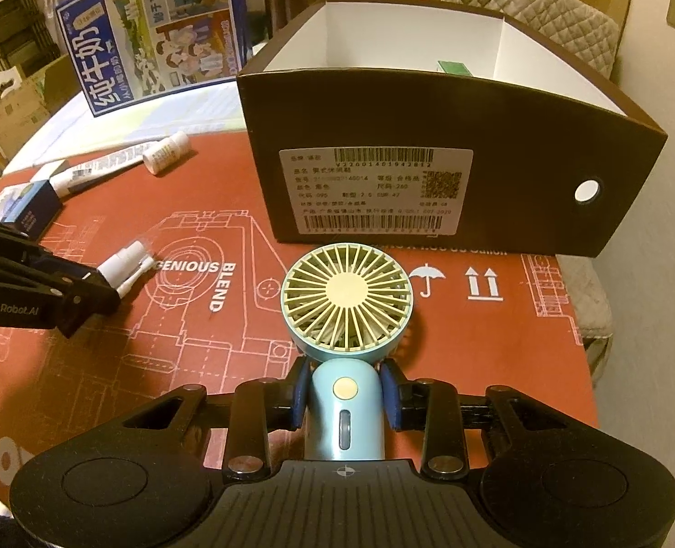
Input: Which is nearer to us in this shot, the blue handheld fan at (346, 309) or pixel (587, 247)?
Output: The blue handheld fan at (346, 309)
Input: Where along the depth axis is pixel (89, 246), counting from the camera?
Output: 9.4 inches
Input: between pixel (76, 296) and pixel (221, 110) which is further from camera
Output: Pixel (221, 110)
Input: How long would a straight line from the blue handheld fan at (346, 309) to pixel (625, 207) be?
Output: 7.8 inches
Input: Estimate, in the real 3D scene, the distance from pixel (89, 246) to pixel (494, 502).
Output: 12.5 inches
